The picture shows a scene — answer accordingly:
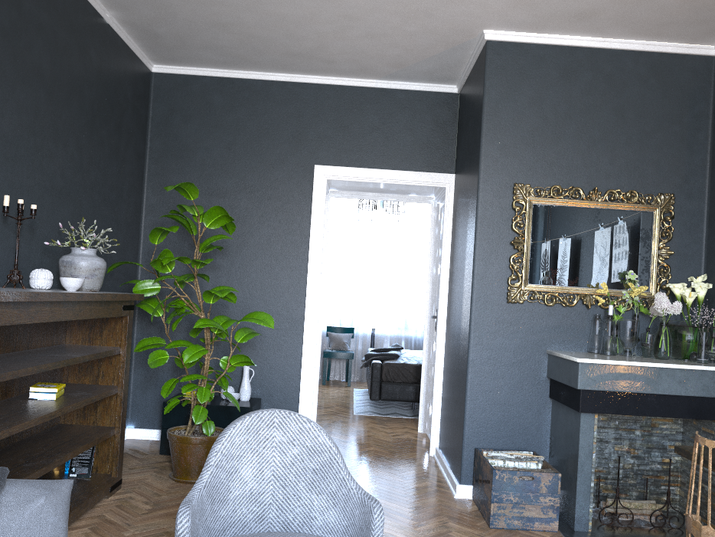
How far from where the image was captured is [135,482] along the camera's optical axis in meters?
4.20

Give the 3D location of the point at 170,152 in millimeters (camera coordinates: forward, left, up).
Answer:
(5527, 1511, 932)

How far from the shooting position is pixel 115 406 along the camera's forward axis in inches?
159

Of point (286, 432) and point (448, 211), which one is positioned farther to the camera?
point (448, 211)

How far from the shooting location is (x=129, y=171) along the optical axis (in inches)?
203

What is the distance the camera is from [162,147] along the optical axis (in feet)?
18.1

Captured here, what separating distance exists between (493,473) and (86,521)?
2.16m

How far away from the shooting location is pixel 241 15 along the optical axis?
444cm

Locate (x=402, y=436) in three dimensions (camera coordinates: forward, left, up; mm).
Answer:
(6136, -408, -1526)

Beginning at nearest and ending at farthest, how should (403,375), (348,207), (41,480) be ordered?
(41,480), (403,375), (348,207)

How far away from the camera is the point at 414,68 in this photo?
521 cm

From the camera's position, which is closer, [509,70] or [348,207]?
[509,70]

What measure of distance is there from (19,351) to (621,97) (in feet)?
12.7

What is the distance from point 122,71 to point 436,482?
143 inches

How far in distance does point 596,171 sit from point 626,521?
7.09ft

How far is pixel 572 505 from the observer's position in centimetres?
380

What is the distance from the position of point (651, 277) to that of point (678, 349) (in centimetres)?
51

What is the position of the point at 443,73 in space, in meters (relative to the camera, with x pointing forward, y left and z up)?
(5.27, -0.66, 1.50)

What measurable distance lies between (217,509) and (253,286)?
336 cm

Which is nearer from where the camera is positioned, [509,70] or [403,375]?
[509,70]

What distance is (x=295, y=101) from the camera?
18.2ft

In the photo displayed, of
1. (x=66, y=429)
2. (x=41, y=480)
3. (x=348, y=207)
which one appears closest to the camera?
(x=41, y=480)

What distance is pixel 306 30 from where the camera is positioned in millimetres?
4606
